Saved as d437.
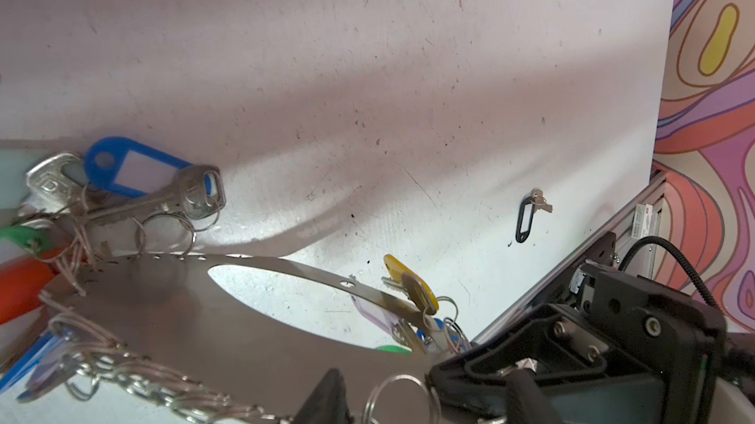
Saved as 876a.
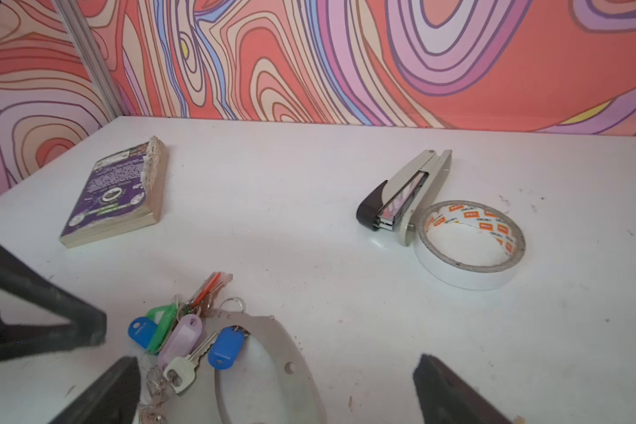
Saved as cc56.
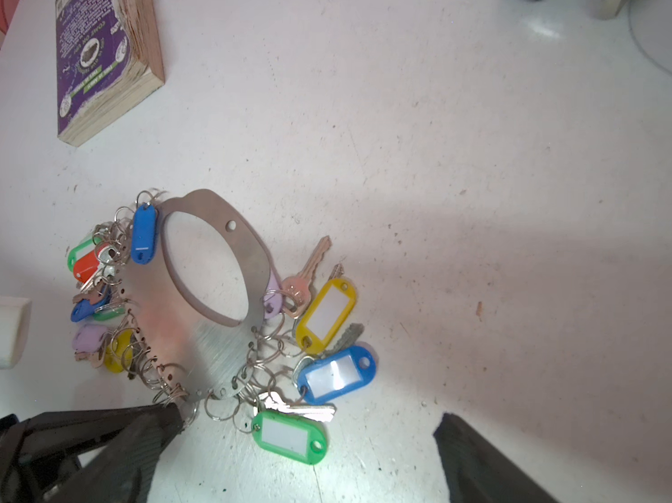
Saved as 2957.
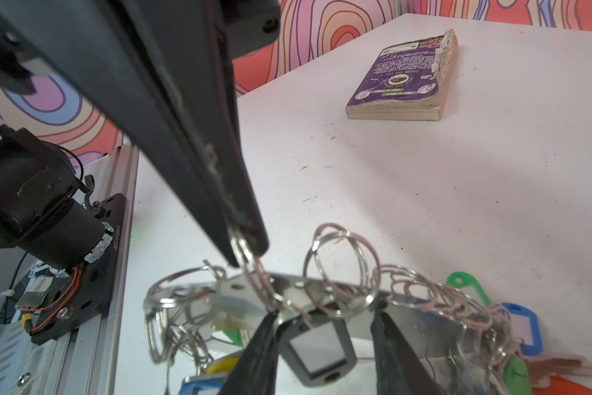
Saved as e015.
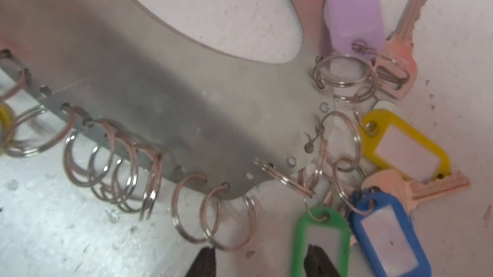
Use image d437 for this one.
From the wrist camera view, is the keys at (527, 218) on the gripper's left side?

no

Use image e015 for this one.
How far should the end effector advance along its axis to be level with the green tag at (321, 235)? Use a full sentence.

Counting only the direction the gripper points, the green tag at (321, 235) is ahead of the jaw tips by 1.9 cm.

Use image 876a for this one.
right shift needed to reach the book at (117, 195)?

no

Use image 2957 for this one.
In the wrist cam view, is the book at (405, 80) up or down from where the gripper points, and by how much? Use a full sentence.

In the tool frame, the up-or-down offset from the tool line to the book at (405, 80) is 3.1 cm up.

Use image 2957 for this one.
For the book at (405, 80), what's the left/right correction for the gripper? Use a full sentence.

Lining my fingers up with the book at (405, 80) takes a sideways move of 12.5 cm right.

